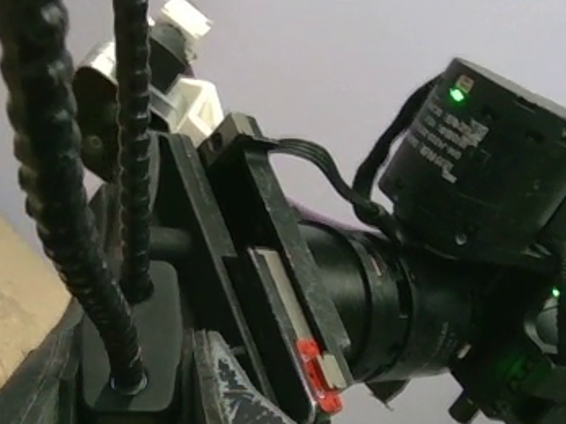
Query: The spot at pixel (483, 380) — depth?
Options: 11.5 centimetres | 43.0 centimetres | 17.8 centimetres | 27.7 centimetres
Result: 27.7 centimetres
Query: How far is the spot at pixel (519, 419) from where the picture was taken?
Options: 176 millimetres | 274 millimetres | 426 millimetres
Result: 274 millimetres
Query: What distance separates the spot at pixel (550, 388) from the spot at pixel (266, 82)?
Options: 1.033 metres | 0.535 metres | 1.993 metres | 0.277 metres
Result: 0.535 metres
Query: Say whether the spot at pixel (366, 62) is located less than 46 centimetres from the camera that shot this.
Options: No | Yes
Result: No
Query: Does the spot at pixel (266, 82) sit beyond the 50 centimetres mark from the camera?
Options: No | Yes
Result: Yes
